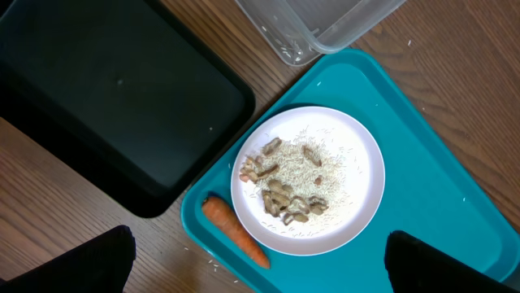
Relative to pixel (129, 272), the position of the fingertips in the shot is higher.
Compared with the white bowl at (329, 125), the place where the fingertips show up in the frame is lower.
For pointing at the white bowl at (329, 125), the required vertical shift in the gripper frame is down.
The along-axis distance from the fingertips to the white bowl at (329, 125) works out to 225 mm.
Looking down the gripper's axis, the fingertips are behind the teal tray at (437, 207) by 215 mm.
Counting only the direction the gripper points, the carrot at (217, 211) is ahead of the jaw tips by 169 mm.
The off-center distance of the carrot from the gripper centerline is 49 mm to the left.
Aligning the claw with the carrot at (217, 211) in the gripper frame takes 49 mm to the left and 127 mm down.
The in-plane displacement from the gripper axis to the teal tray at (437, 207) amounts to 242 mm to the right and 158 mm down.
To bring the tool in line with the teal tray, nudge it right.
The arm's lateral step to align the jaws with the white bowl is 83 mm to the right.
